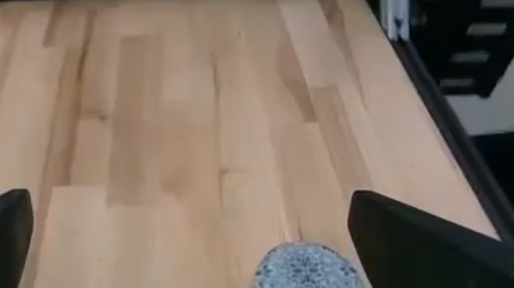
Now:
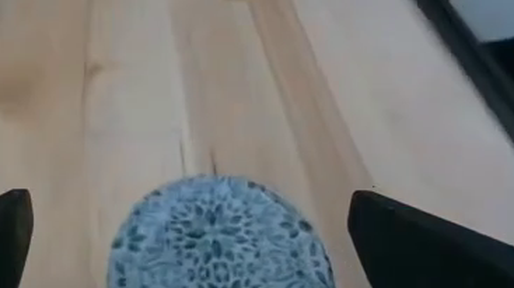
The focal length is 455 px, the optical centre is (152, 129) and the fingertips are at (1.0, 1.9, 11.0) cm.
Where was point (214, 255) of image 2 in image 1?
[306, 281]
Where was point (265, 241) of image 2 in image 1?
[331, 276]
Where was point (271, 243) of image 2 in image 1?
[334, 277]
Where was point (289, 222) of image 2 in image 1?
[344, 268]
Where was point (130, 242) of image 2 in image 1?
[265, 272]
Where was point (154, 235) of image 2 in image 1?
[276, 270]
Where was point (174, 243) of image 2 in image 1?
[286, 274]
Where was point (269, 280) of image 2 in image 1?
out of view
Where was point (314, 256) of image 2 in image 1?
[356, 285]
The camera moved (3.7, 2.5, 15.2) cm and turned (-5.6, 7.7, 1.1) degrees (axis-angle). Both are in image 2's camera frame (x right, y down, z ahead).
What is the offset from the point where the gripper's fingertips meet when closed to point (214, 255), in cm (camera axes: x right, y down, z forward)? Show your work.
Same point in image 1: (306, 281)
Lens distortion: small, but the parallax is too slight for a reliable depth
Depth by eye ≈ 12.5 cm
Right of the camera = (x − centre x) × depth ÷ focal length = (214 − 152) × 12.5 ÷ 455 = 1.7 cm
Down from the camera = (y − centre y) × depth ÷ focal length = (255 − 129) × 12.5 ÷ 455 = 3.5 cm
From the fingertips = (right, down, depth) − fingertips = (1.7, 3.5, 12.5) − (1.0, 1.9, 11.0) = (0.7, 1.6, 1.5) cm
Would closing now pinch that exact spot? no
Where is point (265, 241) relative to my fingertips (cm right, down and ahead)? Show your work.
Same point in image 1: (331, 276)
Lens distortion: small
Corrected for the turn = (331, 276) rotated by (5.6, -7.7, -1.1) degrees = (262, 221)
Disparity in y = 221 − 241 = -20 px
Pixels from centre = 221 − 129 = 92 px
Depth = (focal length × move down − pixels from centre × move ahead) ÷ disparity = (455 × 2.5 − 92 × 15.2) ÷ (-20) = (1137.5 − 1398.4) ÷ (-20) = -260.9 ÷ (-20) = 13.0 cm
Right of the camera = (x − centre x) × depth ÷ focal length = (265 − 152) × 13.0 ÷ 455 = 3.2 cm
Down from the camera = (y − centre y) × depth ÷ focal length = (241 − 129) × 13.0 ÷ 455 = 3.2 cm
From the fingertips = (right, down, depth) − fingertips = (3.2, 3.2, 13.0) − (1.0, 1.9, 11.0) = (2.2, 1.3, 2.0) cm
Would closing now pinch that exact spot? no
